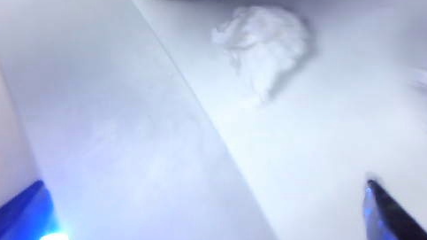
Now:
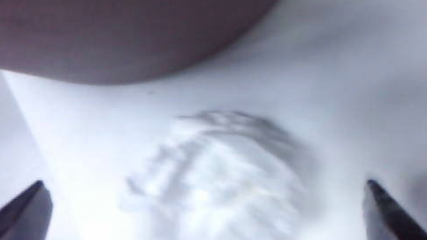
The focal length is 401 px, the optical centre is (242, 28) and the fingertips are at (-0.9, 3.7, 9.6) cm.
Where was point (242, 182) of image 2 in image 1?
[275, 30]
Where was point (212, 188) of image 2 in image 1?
[259, 32]
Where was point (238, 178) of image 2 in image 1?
[273, 27]
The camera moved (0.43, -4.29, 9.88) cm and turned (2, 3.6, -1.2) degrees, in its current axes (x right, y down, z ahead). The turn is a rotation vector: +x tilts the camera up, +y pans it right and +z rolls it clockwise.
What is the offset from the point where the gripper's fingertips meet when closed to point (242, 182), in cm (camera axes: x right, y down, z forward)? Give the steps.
In image 1: (275, 30)
Lens distortion: small
With the camera's turn undone = (275, 30) rotated by (-2, -3.6, 1.2) degrees = (250, 44)
Parallax in y = 44 - 182 = -138 px
Pixels from centre = 44 - 28 = 16 px
Depth = (focal length × move down - pixels from centre × move ahead) / parallax = (401 × (-4.29) - 16 × 9.88) / (-138) = (-1720.29 - 158.08) / (-138) = -1878.37 / (-138) = 13.6 cm
Right of the camera = (x - centre x) × depth / focal length = (242 - 242) × 13.6 / 401 = 0.0 cm
Down from the camera = (y - centre y) × depth / focal length = (182 - 28) × 13.6 / 401 = 5.2 cm
From the fingertips = (right, down, depth) - fingertips = (0.0, 5.2, 13.6) - (-0.9, 3.7, 9.6) = (0.9, 1.5, 4.0) cm
Between the fingers? no
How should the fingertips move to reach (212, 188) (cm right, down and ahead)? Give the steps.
In image 1: (259, 32)
Lens distortion: small
With the camera's turn undone = (259, 32) rotated by (-2, -3.6, 1.2) degrees = (234, 46)
Parallax in y = 46 - 188 = -142 px
Pixels from centre = 46 - 28 = 18 px
Depth = (focal length × move down - pixels from centre × move ahead) / parallax = (401 × (-4.29) - 18 × 9.88) / (-142) = (-1720.29 - 177.84) / (-142) = -1898.13 / (-142) = 13.4 cm
Right of the camera = (x - centre x) × depth / focal length = (212 - 242) × 13.4 / 401 = -1.0 cm
Down from the camera = (y - centre y) × depth / focal length = (188 - 28) × 13.4 / 401 = 5.3 cm
From the fingertips = (right, down, depth) - fingertips = (-1.0, 5.3, 13.4) - (-0.9, 3.7, 9.6) = (-0.1, 1.6, 3.8) cm
Between the fingers? no
